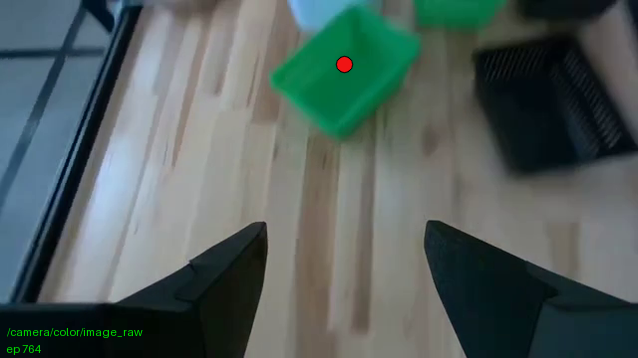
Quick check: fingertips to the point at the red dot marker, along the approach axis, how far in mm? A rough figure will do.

384 millimeters.

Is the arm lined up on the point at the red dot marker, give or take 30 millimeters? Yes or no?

No.

